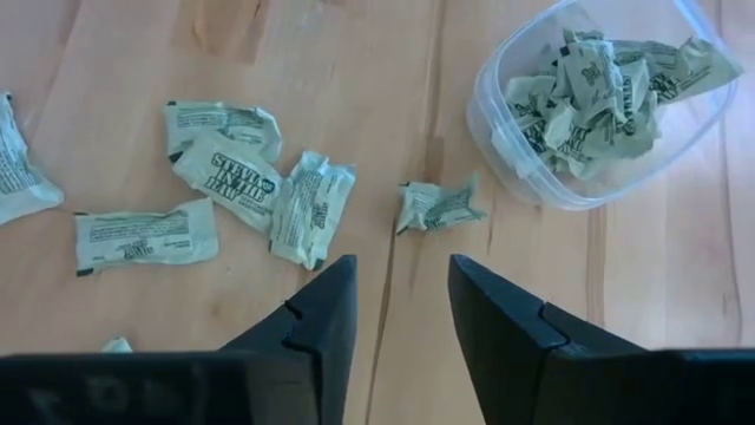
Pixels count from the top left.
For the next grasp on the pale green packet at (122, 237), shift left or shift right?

left

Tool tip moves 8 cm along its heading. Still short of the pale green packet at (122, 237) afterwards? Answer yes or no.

no

